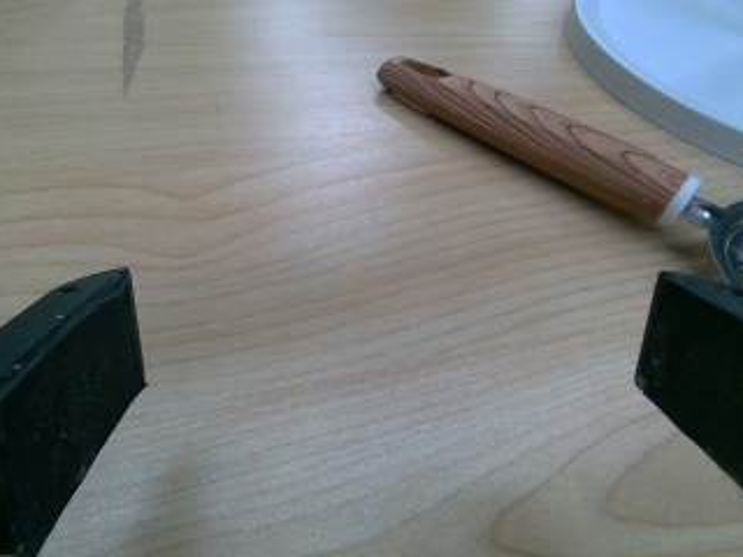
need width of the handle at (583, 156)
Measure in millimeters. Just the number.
19
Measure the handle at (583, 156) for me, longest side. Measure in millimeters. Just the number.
120
